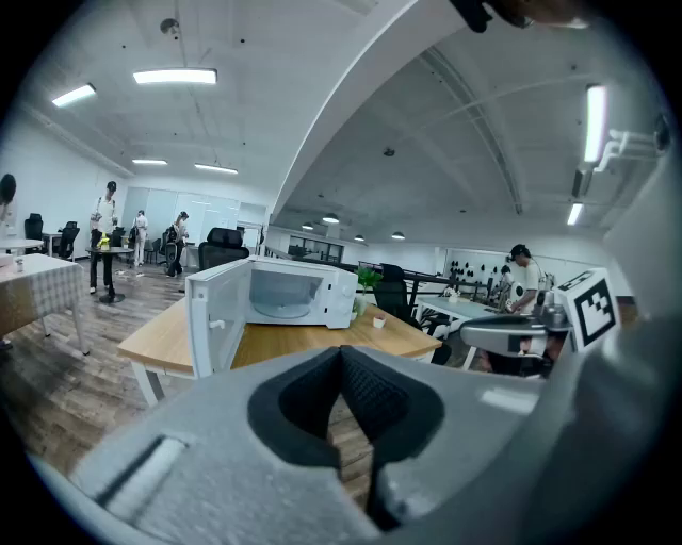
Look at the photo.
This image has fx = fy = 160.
> Say which is nearer to the lens: the spot at pixel (265, 287) or the spot at pixel (338, 284).
Should be the spot at pixel (338, 284).
> Judging from the image, how far is the microwave @ (278, 296) from the spot at pixel (265, 287) in centimetres?
Just about 8.0cm.
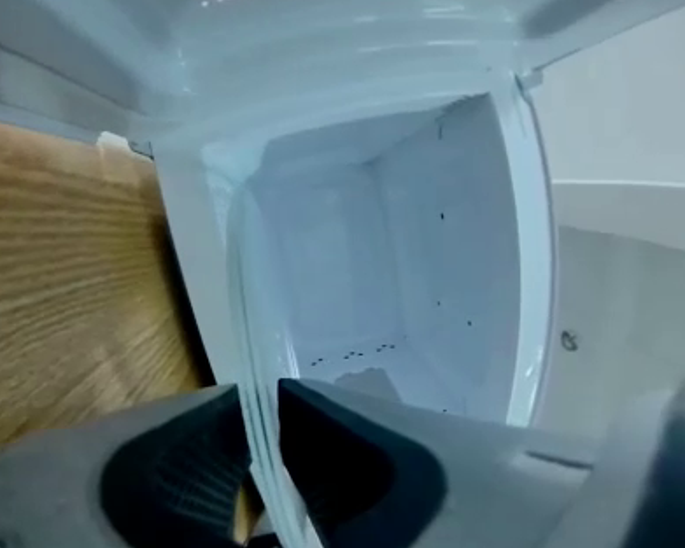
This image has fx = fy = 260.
> Say which is nearer to the lens: the spot at pixel (209, 216) or the spot at pixel (381, 259).
Should be the spot at pixel (209, 216).
> Judging from the image, how far is the spot at pixel (396, 76) from the spot at pixel (354, 266) in centimetres?
Just about 30.0cm.
